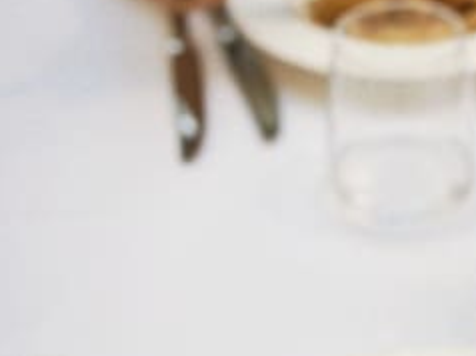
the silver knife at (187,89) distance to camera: 90 cm
